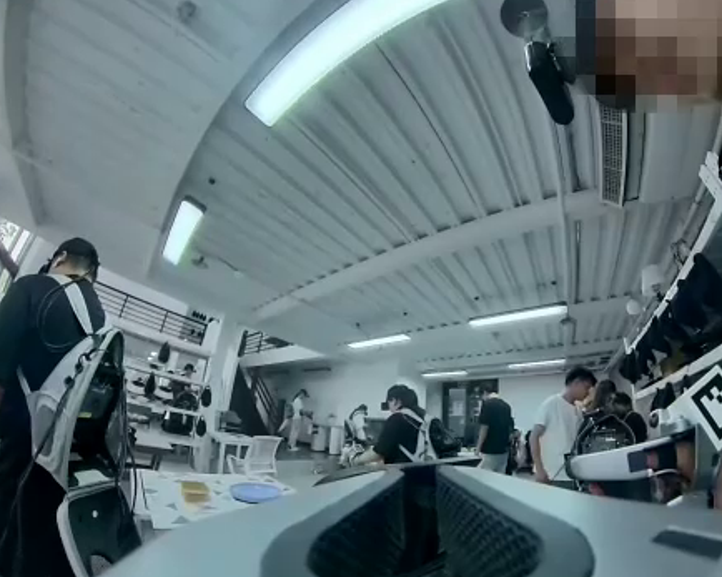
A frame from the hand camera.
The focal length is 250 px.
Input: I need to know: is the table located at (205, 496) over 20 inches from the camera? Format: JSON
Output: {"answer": true}
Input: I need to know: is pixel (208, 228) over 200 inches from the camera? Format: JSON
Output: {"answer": false}
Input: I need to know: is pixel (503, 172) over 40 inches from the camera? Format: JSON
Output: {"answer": true}
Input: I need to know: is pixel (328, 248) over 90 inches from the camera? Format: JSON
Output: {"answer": true}
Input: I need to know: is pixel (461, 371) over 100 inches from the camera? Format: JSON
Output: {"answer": true}
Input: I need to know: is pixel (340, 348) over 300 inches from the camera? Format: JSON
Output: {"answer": false}
